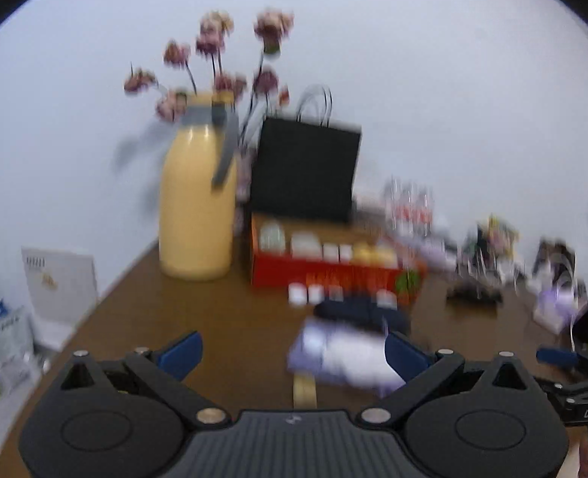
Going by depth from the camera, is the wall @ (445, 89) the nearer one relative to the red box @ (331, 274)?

No

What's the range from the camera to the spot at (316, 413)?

Approx. 0.057 m

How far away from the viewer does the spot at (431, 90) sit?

Approx. 0.739 m

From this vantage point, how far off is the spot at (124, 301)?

Approx. 0.354 m

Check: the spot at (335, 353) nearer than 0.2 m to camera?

No

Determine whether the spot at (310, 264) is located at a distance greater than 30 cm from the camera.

Yes

